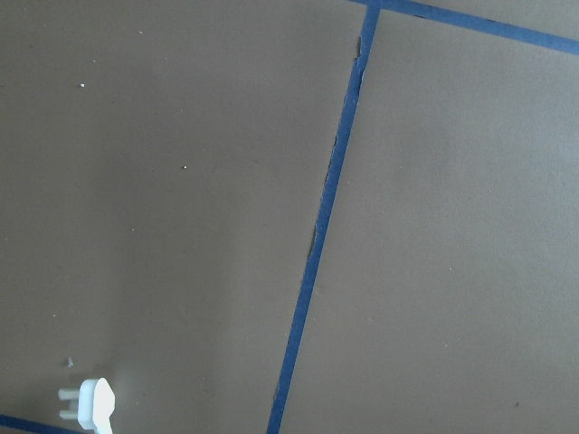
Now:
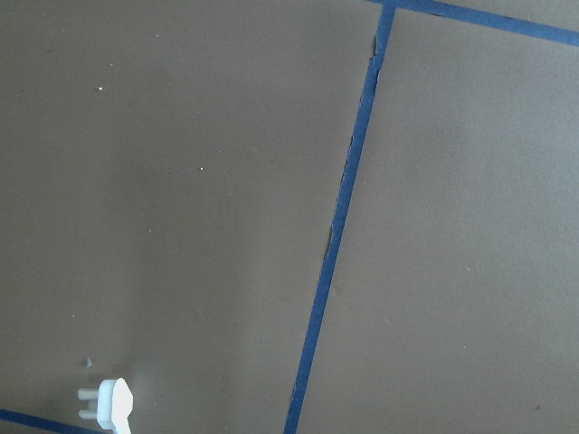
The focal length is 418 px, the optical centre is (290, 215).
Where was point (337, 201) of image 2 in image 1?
[322, 200]
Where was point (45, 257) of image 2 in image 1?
[25, 255]
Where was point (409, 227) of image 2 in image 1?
[392, 227]
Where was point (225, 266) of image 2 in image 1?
[209, 265]
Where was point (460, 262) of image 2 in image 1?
[442, 262]
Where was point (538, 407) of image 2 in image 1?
[517, 404]
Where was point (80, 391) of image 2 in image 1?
[61, 392]
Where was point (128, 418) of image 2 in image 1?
[109, 418]
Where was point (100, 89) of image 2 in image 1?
[82, 85]
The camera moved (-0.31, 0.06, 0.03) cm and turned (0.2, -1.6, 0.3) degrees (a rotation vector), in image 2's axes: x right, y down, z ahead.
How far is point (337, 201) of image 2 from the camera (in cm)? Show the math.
In image 1: (322, 200)
Lens distortion: small
Without the rotation = (322, 200) rotated by (-0.2, 1.6, -0.3) degrees = (334, 201)
Parallax in x = 334 - 337 = -3 px, too small to triangulate
Depth by eye ≈ 33.1 cm
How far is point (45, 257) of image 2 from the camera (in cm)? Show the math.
In image 1: (25, 255)
Lens distortion: small
Without the rotation = (25, 255) rotated by (-0.2, 1.6, -0.3) degrees = (41, 257)
Parallax in x = 41 - 45 = -4 px, too small to triangulate
Depth by eye ≈ 34.4 cm
